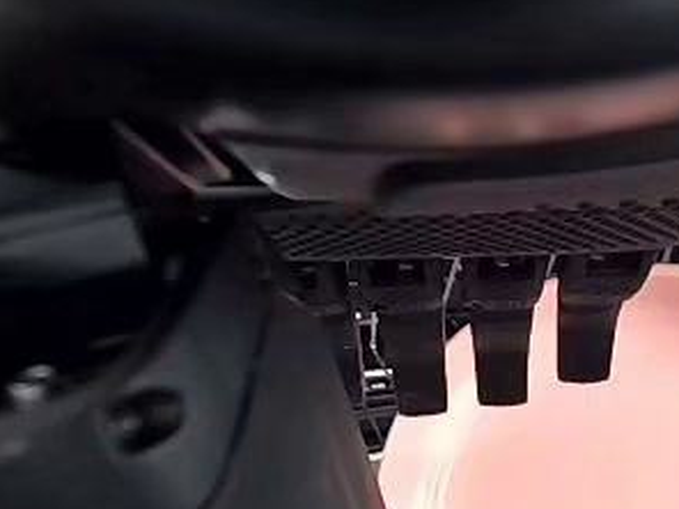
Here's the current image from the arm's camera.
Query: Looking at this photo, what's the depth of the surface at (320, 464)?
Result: Roughly 7.2 centimetres from the viewpoint.
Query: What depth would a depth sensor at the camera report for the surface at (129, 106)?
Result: Depth: 5.8 centimetres.
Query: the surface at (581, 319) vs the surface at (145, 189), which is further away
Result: The surface at (581, 319) is more distant.
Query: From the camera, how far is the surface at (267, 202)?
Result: The surface at (267, 202) sits about 7.8 centimetres away.
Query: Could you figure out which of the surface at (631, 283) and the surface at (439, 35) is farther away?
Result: The surface at (631, 283) is the farther one.
